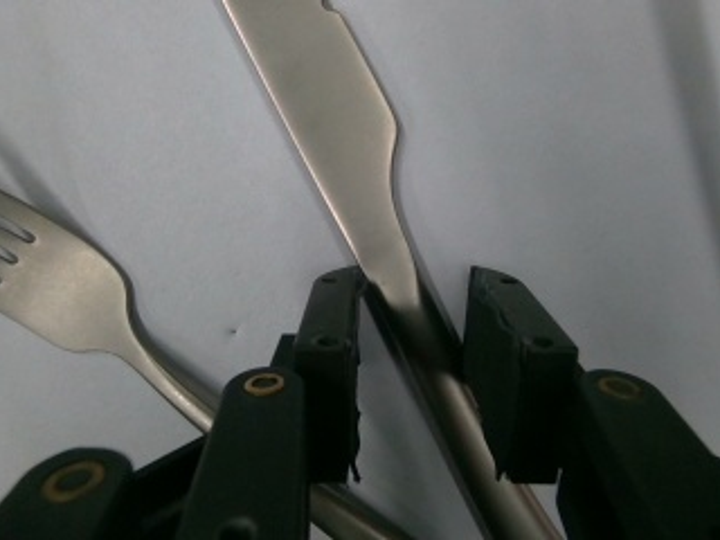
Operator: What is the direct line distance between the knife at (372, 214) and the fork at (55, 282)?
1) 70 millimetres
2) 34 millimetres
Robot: 1) 70 millimetres
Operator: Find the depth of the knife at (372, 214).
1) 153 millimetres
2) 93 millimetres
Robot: 2) 93 millimetres
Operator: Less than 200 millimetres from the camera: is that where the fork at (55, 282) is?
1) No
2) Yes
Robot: 2) Yes
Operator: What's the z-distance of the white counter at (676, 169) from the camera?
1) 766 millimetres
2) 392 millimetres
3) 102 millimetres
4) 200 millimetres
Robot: 3) 102 millimetres
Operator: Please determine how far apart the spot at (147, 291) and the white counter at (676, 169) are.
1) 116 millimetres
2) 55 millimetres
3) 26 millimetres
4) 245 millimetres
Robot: 1) 116 millimetres
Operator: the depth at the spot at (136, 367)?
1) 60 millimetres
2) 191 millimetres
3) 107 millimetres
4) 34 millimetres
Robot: 3) 107 millimetres
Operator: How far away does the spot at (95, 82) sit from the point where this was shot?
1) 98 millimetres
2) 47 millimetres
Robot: 1) 98 millimetres
